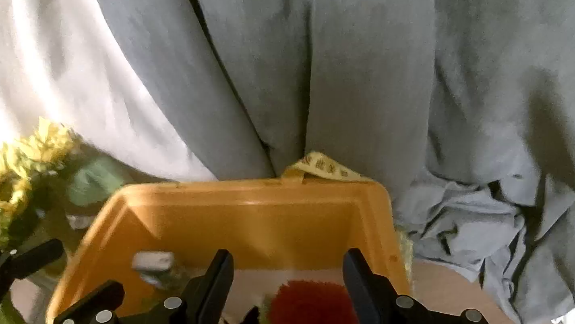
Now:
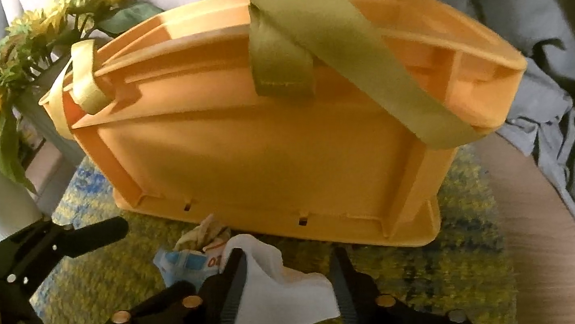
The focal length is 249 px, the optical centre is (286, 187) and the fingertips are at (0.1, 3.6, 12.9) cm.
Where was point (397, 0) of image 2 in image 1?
[351, 197]
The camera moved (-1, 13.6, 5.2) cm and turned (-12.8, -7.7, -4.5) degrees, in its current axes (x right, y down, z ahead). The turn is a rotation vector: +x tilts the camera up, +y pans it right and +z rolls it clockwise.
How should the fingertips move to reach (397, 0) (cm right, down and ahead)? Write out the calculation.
In image 1: (351, 197)
Lens distortion: too large to triangulate
Depth by eye ≈ 16.1 cm
Right of the camera ≈ 10.1 cm
Down from the camera ≈ -17.0 cm
Offset = (right, down, depth) - fingertips = (10.1, -17.0, 16.1) - (0.1, 3.6, 12.9) = (10.0, -20.6, 3.2) cm
Would closing now pinch that exact spot? no
